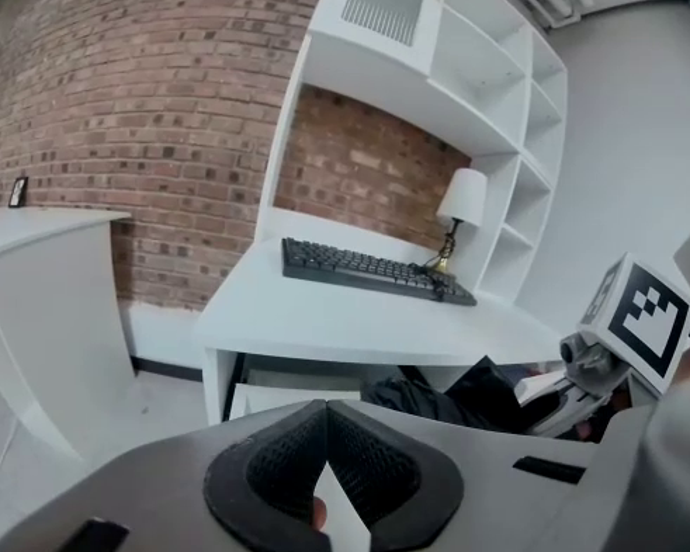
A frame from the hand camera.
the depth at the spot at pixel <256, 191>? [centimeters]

About 68.2 cm.

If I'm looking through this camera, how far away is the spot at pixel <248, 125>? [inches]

The camera is 23.6 in from the spot at pixel <248, 125>.

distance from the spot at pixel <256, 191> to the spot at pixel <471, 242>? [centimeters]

They're about 77.5 cm apart.

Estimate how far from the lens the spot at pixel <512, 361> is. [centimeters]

25.0 cm from the camera.

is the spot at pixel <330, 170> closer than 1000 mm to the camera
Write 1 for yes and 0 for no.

1

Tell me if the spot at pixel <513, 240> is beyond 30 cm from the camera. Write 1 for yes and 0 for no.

1

